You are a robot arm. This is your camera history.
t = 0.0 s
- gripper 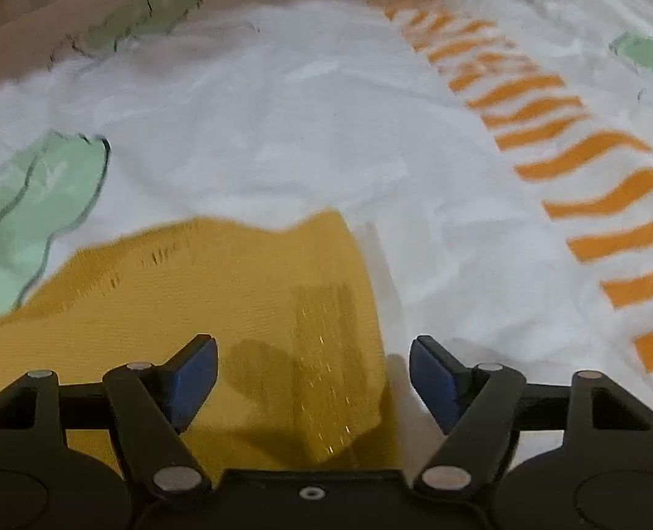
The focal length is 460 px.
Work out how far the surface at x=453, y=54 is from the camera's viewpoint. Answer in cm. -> Maybe 36.7 cm.
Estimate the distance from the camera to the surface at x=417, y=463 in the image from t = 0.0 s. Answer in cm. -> Roughly 13.5 cm.
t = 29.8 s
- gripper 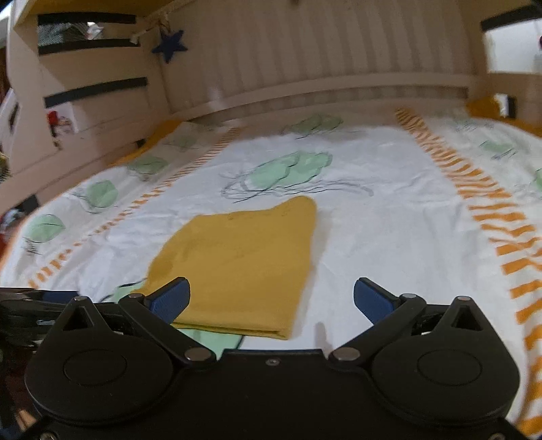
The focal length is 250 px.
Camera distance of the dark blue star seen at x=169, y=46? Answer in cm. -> That's 119.9 cm.
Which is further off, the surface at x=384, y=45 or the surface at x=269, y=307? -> Looks like the surface at x=384, y=45.
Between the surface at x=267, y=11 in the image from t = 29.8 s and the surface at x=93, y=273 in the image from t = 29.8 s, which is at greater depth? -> The surface at x=267, y=11 in the image from t = 29.8 s is more distant.
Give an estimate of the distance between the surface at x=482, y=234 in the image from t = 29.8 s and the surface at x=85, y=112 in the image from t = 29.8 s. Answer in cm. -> Roughly 146.3 cm.
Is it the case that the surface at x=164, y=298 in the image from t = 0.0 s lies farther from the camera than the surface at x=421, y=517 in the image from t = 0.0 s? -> yes
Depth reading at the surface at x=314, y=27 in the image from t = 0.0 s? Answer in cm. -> Close to 48.2 cm.
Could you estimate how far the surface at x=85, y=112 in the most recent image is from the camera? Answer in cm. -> Roughly 89.5 cm.
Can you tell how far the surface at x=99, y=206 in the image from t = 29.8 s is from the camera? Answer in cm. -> 69.7 cm.
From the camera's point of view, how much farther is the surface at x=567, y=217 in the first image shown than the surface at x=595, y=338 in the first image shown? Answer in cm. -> About 5.0 cm.
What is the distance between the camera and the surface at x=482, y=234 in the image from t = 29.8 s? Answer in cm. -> I'd estimate 24.6 cm.
